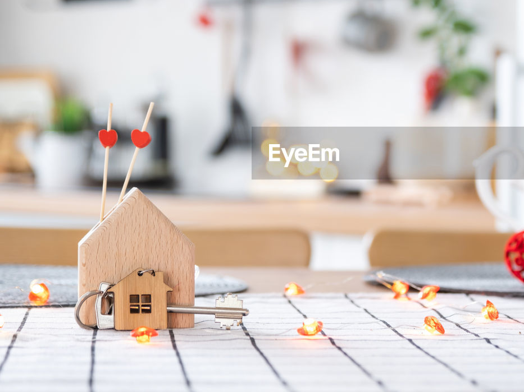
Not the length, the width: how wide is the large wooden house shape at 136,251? 2.7 in
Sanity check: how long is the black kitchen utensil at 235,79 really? 11.6 in
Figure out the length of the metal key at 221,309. 4.0 in
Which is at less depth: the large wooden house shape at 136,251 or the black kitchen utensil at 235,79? the large wooden house shape
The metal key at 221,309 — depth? 27.9 in
